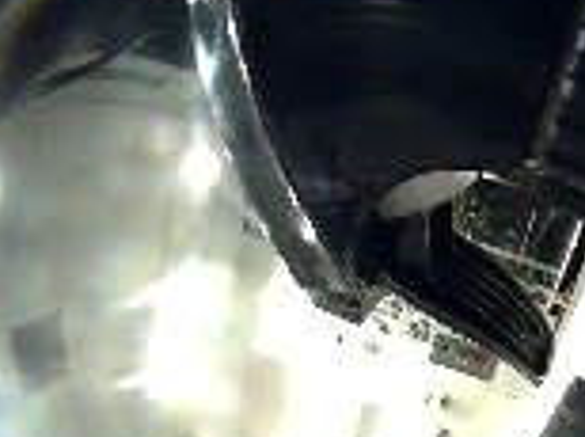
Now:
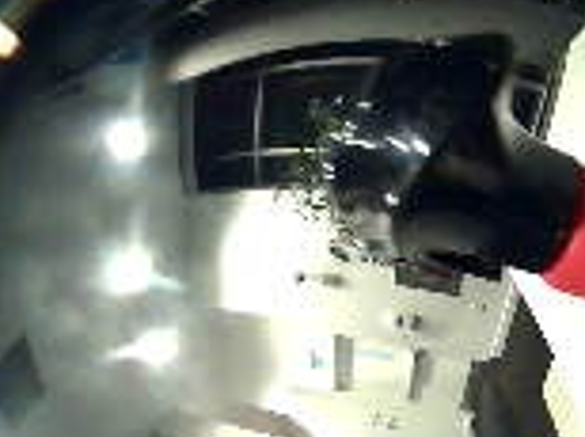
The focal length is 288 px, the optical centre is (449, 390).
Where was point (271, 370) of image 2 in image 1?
[292, 419]
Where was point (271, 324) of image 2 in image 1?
[301, 375]
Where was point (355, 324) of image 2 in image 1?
[384, 393]
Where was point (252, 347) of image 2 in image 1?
[277, 393]
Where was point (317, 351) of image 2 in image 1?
[342, 411]
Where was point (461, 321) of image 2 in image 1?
[489, 408]
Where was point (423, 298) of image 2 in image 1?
[455, 379]
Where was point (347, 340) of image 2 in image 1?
[374, 406]
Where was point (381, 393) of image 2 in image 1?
out of view
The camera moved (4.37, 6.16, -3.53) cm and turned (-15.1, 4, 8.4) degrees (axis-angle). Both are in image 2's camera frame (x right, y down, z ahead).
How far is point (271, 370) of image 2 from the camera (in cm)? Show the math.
Match in image 1: (292, 419)
Lens distortion: too large to triangulate
Depth ≈ 316.0 cm
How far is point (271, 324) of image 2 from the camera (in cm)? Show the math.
Match in image 1: (301, 375)
Lens distortion: too large to triangulate
Depth ≈ 294.5 cm
